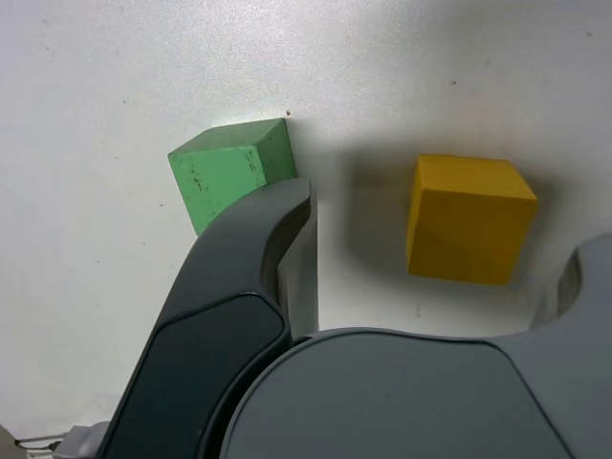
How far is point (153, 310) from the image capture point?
258mm

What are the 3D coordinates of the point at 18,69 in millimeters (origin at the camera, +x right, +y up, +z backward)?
(-141, 80, -183)

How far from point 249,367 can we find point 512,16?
14.6cm

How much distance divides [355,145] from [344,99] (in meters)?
0.021

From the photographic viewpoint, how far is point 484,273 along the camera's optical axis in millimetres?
140

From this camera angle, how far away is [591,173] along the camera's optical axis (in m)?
0.152

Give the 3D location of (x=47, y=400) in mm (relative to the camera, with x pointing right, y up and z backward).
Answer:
(-247, -165, -358)

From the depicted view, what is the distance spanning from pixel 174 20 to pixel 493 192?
144 millimetres

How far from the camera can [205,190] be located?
0.150 metres

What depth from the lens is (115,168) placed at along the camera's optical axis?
0.202m

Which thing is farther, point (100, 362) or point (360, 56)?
point (100, 362)

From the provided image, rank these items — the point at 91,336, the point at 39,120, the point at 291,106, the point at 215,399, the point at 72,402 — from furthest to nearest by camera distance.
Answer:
the point at 72,402, the point at 91,336, the point at 39,120, the point at 291,106, the point at 215,399

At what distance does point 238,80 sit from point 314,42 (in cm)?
3.7

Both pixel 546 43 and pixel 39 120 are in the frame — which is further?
pixel 39 120

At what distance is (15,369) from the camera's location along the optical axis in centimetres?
33.9

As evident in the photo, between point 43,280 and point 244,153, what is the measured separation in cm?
21.9

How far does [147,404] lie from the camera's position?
61 mm

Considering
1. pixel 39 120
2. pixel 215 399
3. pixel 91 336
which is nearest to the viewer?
pixel 215 399

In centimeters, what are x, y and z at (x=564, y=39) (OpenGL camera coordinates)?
(9.3, 6.7, -13.1)

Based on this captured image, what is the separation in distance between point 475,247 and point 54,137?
215 mm

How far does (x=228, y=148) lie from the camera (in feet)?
0.453

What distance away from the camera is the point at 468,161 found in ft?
0.506

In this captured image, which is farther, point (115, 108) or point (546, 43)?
point (115, 108)
